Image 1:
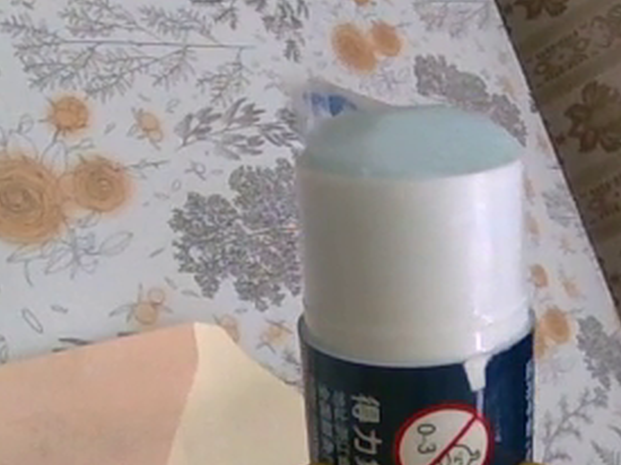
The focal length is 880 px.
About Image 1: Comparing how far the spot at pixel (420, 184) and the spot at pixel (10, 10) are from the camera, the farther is the spot at pixel (10, 10).
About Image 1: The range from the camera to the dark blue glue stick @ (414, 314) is eight centimetres.
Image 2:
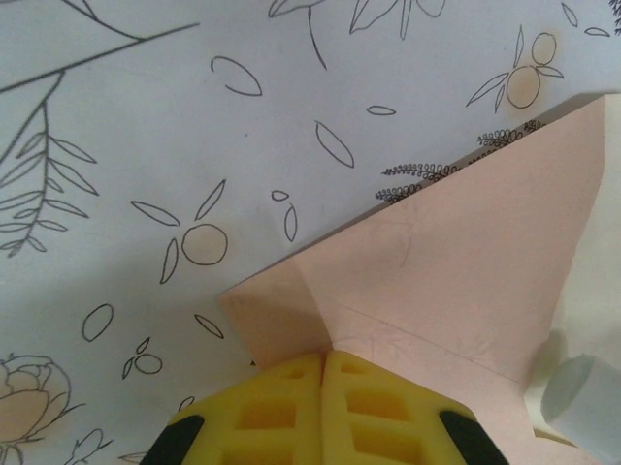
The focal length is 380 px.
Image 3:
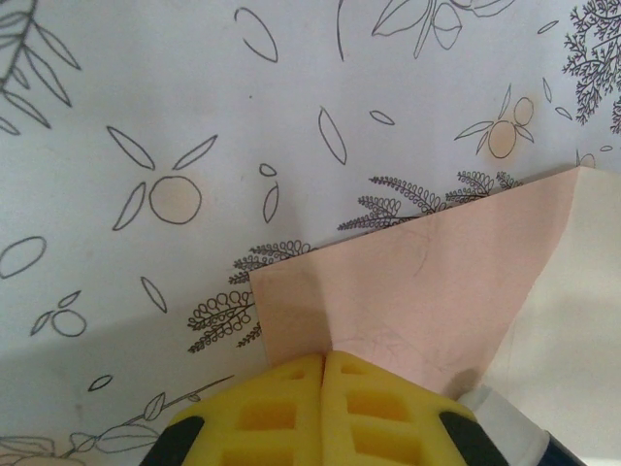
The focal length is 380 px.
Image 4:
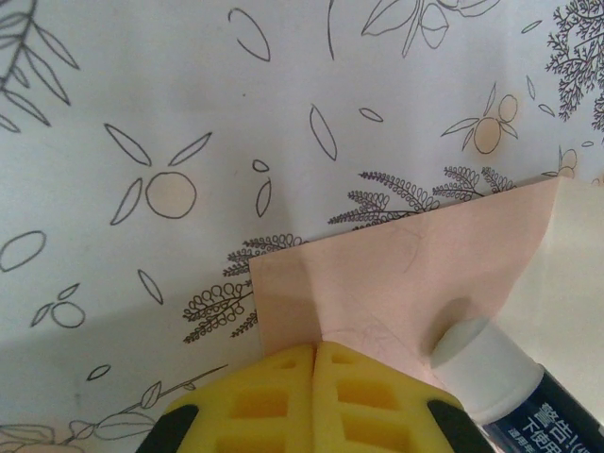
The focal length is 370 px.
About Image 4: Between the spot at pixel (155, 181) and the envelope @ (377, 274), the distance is six centimetres.
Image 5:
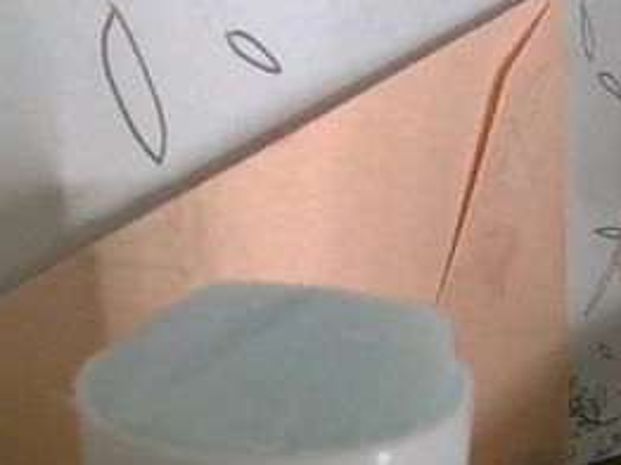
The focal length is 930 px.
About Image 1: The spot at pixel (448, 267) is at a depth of eight centimetres.
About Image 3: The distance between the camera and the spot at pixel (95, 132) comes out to six centimetres.
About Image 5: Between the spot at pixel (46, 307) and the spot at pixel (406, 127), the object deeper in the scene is the spot at pixel (406, 127).
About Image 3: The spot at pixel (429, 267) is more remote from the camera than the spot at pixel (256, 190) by two centimetres.
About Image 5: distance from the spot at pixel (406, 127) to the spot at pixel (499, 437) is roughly five centimetres
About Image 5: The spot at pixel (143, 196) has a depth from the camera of eight centimetres.
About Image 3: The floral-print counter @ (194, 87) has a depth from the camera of seven centimetres.
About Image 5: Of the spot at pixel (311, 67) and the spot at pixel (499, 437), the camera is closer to the spot at pixel (311, 67).
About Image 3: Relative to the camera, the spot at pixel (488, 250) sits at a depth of eleven centimetres.
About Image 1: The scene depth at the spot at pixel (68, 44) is forty-seven centimetres.
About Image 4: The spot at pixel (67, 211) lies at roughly six centimetres from the camera.
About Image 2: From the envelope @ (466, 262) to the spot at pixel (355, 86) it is five centimetres.
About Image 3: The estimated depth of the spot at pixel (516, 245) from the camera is eleven centimetres.
